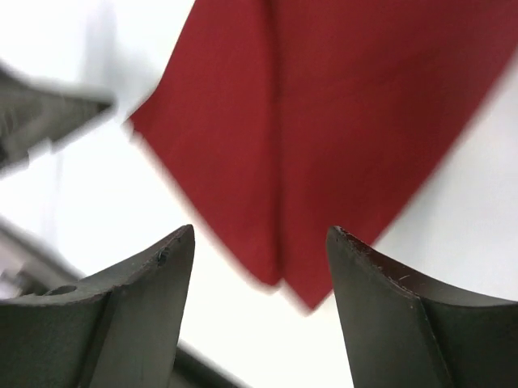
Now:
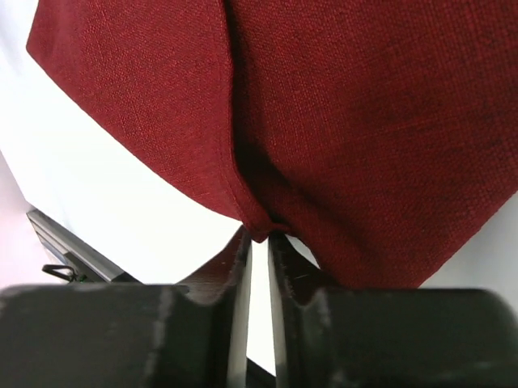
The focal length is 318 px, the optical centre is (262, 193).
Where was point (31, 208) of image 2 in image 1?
out of view
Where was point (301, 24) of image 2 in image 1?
[294, 174]
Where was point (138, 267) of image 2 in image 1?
hidden
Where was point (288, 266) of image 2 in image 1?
on the gripper
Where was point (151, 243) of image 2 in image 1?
hidden
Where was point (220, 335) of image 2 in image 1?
on the gripper
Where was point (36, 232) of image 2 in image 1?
out of view
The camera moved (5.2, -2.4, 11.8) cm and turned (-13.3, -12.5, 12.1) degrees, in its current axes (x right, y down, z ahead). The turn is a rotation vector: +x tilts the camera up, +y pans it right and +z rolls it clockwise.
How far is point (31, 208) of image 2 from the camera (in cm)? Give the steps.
In image 1: out of view, so can't triangulate
Depth ≈ 62.1 cm
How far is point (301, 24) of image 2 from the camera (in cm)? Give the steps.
In image 1: (294, 174)
Lens distortion: small
Without the rotation = (294, 174) rotated by (13.3, 12.5, -12.1) degrees = (356, 80)
Shift in y = 80 - 24 = 56 px
Pixels from centre = 80 - 193 = -113 px
Depth = (focal length × move down - pixels from centre × move ahead) / shift = (318 × (-2.4) - (-113) × 11.8) / 56 = (-763.2 - (-1333.4)) / 56 = 570.2 / 56 = 10.2 cm
